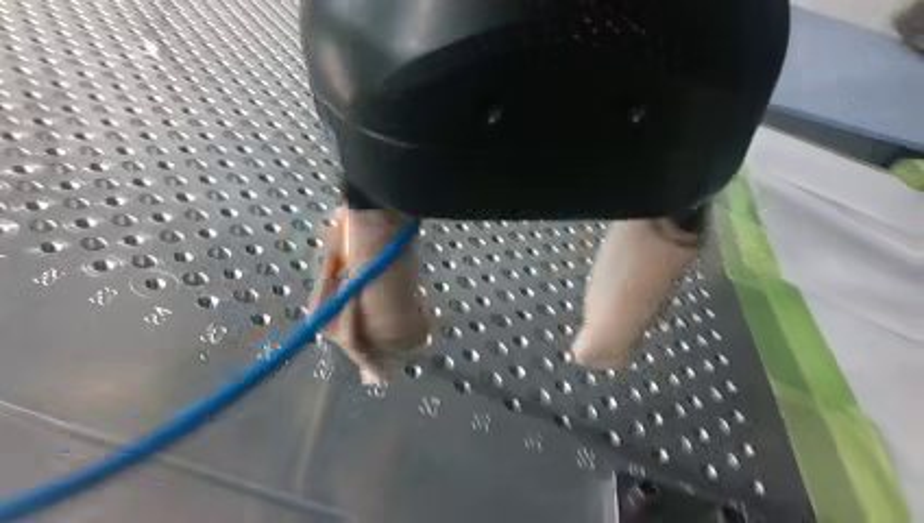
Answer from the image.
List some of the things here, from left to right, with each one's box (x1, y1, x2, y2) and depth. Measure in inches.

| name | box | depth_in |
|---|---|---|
| green tape | [715, 177, 909, 523] | 11.0 |
| white sheet | [747, 129, 924, 521] | 22.0 |
| blue gray panel | [771, 7, 924, 150] | 36.4 |

